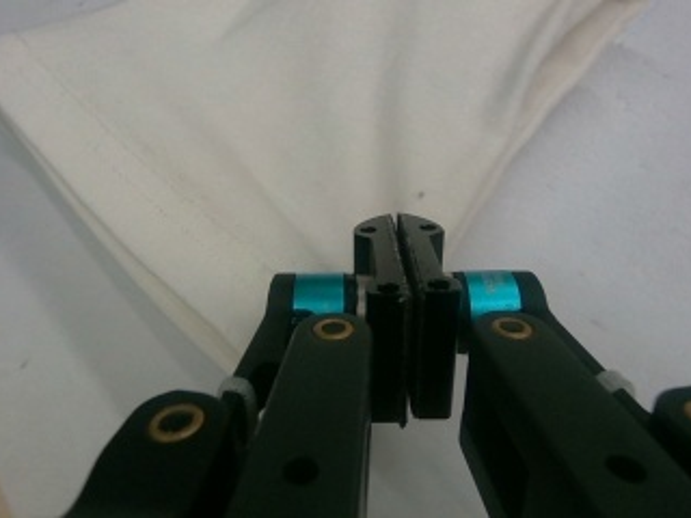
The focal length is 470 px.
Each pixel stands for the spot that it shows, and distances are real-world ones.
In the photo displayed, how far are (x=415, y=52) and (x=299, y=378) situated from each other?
0.15m

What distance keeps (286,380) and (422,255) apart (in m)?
0.04

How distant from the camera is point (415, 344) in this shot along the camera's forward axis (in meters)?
0.08

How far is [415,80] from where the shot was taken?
0.571 feet

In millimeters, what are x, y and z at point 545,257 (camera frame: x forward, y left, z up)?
(136, -58, 0)

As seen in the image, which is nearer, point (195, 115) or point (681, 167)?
point (681, 167)

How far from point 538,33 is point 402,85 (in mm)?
56

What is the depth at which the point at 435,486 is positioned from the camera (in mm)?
108

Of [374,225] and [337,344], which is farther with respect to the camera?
[374,225]

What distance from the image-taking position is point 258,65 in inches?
7.40

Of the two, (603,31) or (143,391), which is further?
(603,31)

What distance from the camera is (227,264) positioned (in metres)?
0.14

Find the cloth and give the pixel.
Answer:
(268, 119)

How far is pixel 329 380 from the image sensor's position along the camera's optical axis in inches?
2.47

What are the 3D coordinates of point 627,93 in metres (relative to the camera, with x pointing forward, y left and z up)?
(0.163, -0.099, 0.058)

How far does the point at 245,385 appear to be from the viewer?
0.07 m

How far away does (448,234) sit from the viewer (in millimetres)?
139

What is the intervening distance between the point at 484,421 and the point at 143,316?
10.7cm
